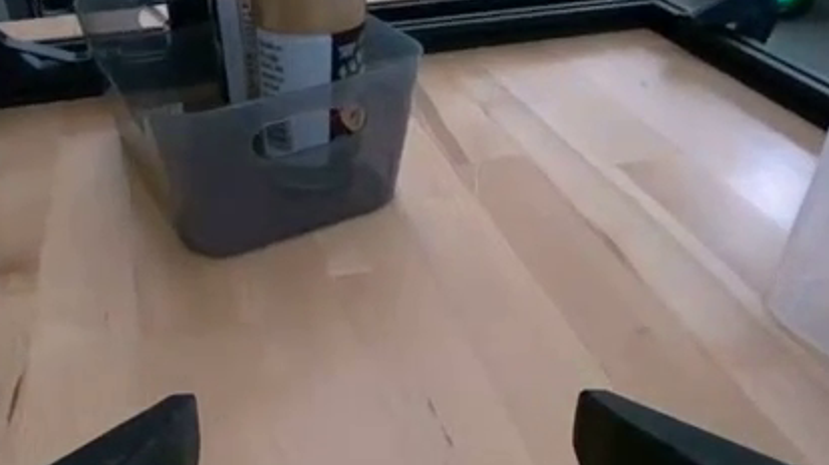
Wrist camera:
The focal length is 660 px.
Q1. If you want to line up with the label seen at (304, 61), is it a left or a right move?
A1. left

Q2. What left-right shift would put the TCP in line with the grey bin seen at (245, 199) (centimeters)? Just the number. Count right as positive.
A2. -4.9

Q3. How far must I push the gripper forward so the fingertips line up with the grey bin seen at (245, 199) (centimeters)? Just the number.
A3. 22.3

Q4. What's the approach distance from the fingertips to the label seen at (304, 61) (centimeters)? Just the number.
A4. 24.8

